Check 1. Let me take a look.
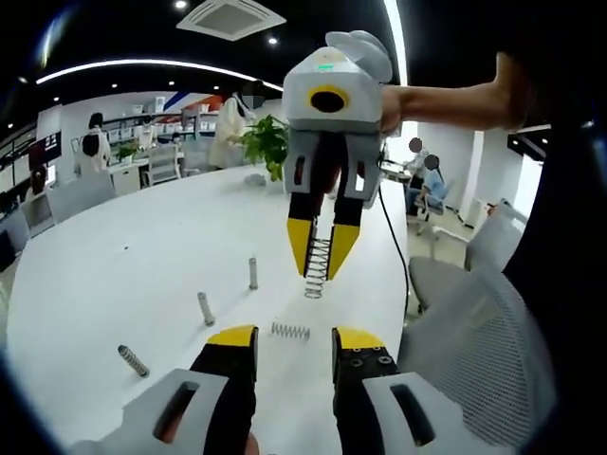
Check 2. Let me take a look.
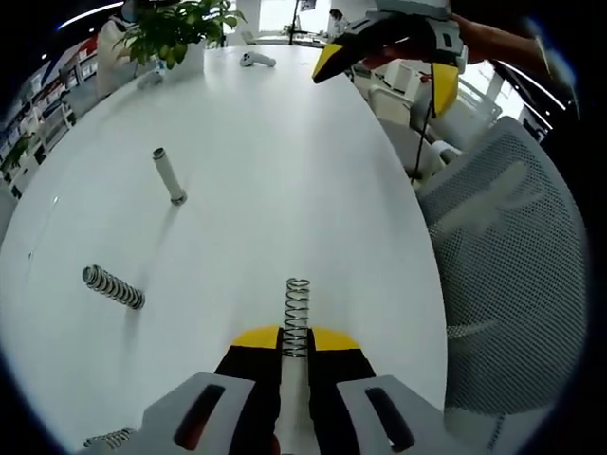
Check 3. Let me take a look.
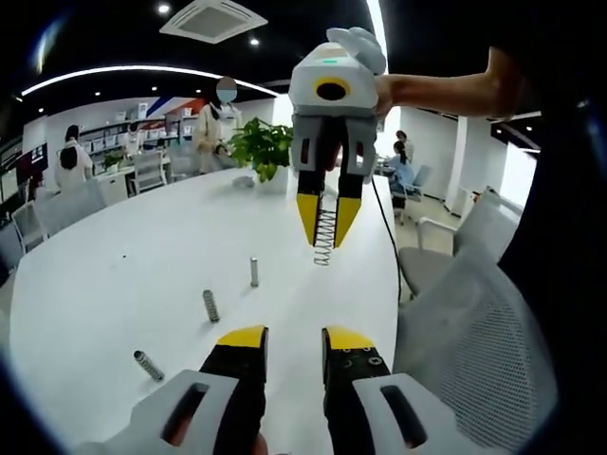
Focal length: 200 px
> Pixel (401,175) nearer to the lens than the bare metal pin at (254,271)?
No
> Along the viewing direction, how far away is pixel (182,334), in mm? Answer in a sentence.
Pixel (182,334) sits about 226 mm away.
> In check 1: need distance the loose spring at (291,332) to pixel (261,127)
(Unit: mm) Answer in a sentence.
They're about 783 mm apart.
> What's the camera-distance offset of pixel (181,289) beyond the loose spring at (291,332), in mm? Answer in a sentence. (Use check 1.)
Pixel (181,289) is 38 mm farther back.
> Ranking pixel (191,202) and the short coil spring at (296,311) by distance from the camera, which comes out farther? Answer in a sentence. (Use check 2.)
Pixel (191,202) lies farther out.
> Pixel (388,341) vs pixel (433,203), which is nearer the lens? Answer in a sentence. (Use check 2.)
It's pixel (388,341).
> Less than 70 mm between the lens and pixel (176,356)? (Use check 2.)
No
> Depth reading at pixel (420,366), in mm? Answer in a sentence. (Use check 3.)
Its depth is about 194 mm.
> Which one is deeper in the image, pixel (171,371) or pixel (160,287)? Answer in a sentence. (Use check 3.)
Pixel (160,287) lies farther out.
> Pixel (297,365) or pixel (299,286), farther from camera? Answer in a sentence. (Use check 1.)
Pixel (299,286) is deeper.
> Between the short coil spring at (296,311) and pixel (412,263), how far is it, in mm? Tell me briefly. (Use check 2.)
Best guess: 110 mm.
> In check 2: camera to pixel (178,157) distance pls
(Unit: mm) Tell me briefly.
About 197 mm from the camera.
